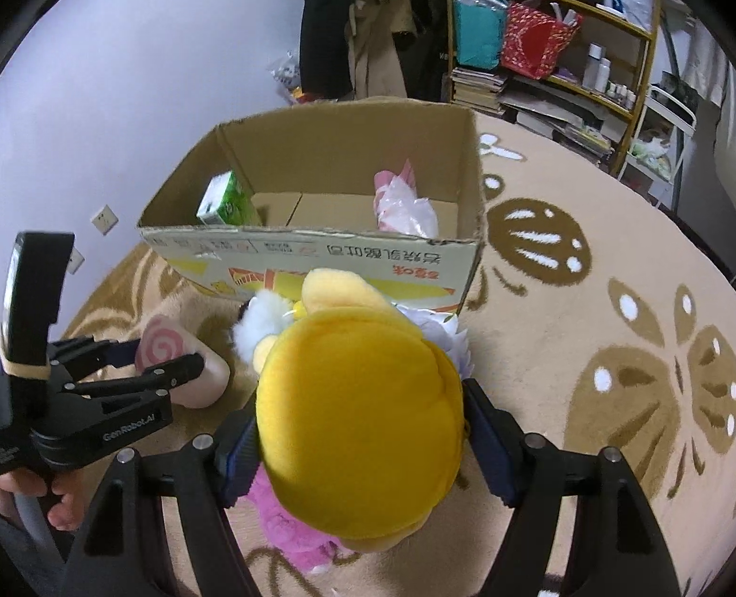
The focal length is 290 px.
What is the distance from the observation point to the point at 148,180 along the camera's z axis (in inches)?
30.90

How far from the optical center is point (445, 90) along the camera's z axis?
876 mm

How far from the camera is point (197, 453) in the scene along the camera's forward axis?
0.063m

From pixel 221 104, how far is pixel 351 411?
1194 millimetres

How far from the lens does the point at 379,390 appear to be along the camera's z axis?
0.089 metres

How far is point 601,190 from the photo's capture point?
288mm

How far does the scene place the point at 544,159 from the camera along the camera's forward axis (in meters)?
0.324

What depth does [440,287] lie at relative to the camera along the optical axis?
0.157 m

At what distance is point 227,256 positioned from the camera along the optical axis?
0.173 m

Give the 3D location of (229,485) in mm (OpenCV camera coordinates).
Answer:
(-37, 50, 60)

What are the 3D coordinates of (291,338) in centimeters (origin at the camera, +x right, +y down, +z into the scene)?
(-2.6, 1.3, 9.5)

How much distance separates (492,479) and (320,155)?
0.278 m

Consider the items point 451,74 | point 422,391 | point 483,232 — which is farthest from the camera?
point 451,74

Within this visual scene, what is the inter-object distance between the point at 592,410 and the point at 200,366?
0.292 m

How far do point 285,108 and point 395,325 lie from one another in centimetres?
22.5

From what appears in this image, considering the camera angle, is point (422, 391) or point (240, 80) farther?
point (240, 80)

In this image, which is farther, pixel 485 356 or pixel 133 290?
pixel 133 290

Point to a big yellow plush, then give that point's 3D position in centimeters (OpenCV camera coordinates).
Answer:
(360,395), at (-0.2, 3.0, 8.8)
